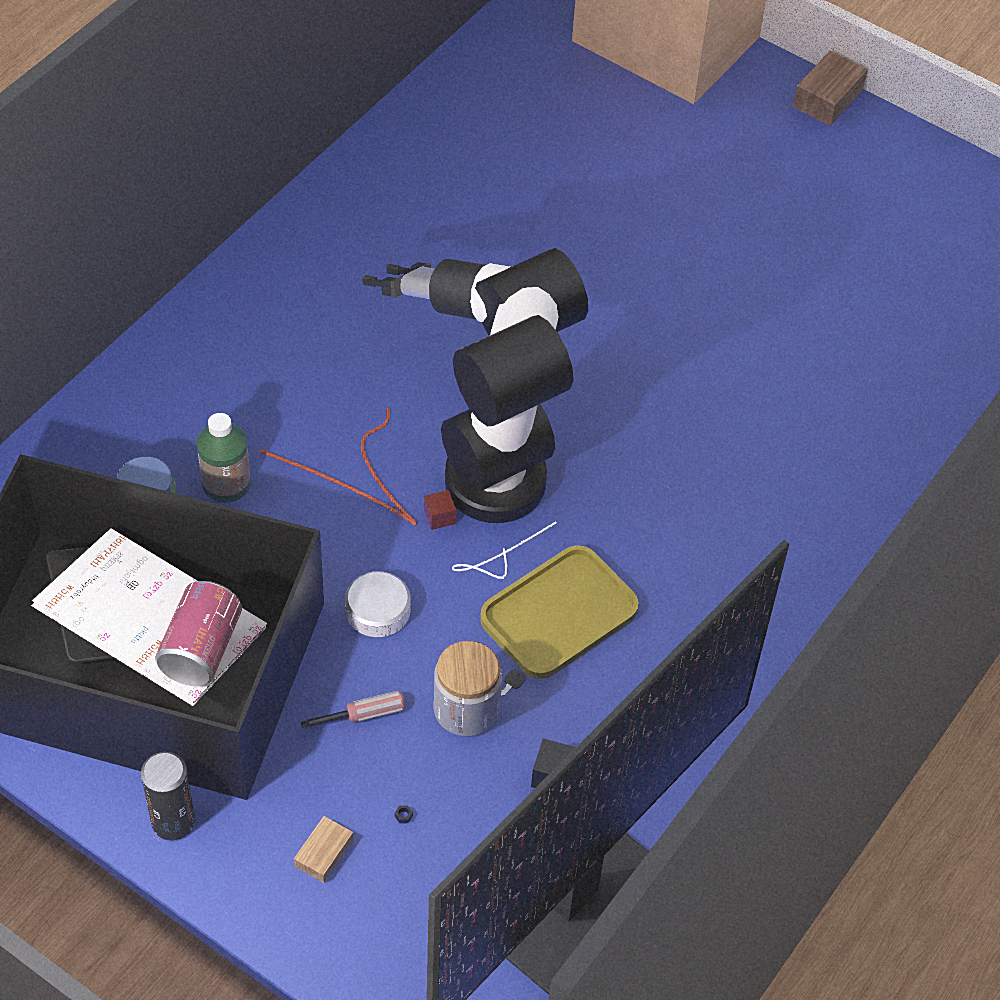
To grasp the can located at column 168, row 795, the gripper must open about 0.05 m.
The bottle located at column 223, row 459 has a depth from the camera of 2.83 m.
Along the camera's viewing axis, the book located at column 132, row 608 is 2.66 m out.
